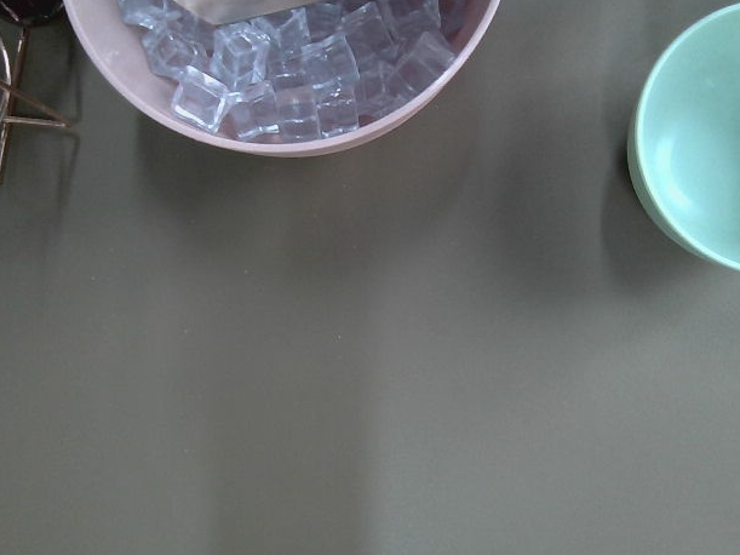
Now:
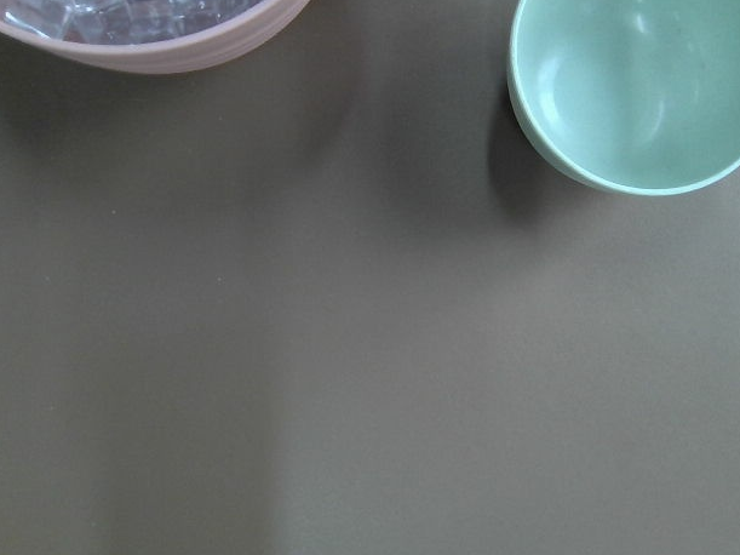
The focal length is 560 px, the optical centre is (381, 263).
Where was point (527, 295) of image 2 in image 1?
[639, 362]
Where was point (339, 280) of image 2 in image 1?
[452, 341]
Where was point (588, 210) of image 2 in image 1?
[703, 279]
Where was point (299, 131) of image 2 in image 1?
[417, 198]
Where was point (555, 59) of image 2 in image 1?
[674, 130]
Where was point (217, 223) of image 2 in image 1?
[339, 284]
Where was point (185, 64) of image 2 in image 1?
[329, 151]
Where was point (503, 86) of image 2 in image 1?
[620, 154]
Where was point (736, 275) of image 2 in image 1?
out of view
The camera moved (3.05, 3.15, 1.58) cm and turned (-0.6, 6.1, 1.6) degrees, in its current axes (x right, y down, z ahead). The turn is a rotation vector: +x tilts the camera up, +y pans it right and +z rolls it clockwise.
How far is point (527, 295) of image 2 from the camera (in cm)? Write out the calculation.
Same point in image 1: (639, 362)
Lens distortion: small
Without the rotation = (639, 362) rotated by (0.6, -6.1, -1.6) degrees = (572, 346)
Shift in y = 346 - 295 = 51 px
Pixels from centre = 346 - 263 = 83 px
Depth = (focal length · move down - pixels from centre · move ahead) / shift = (560 · 3.15 - 83 · 1.58) / 51 = (1764 - 131.14) / 51 = 1632.86 / 51 = 32.0 cm
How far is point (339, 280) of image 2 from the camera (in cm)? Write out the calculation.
Same point in image 1: (452, 341)
Lens distortion: small
Without the rotation = (452, 341) rotated by (0.6, -6.1, -1.6) degrees = (394, 333)
Shift in x = 394 - 339 = 55 px
Pixels from centre = 394 - 381 = 13 px
Depth = (focal length · move right - pixels from centre · move ahead) / shift = (560 · 3.05 - 13 · 1.58) / 55 = (1708 - 20.54) / 55 = 1687.46 / 55 = 30.7 cm
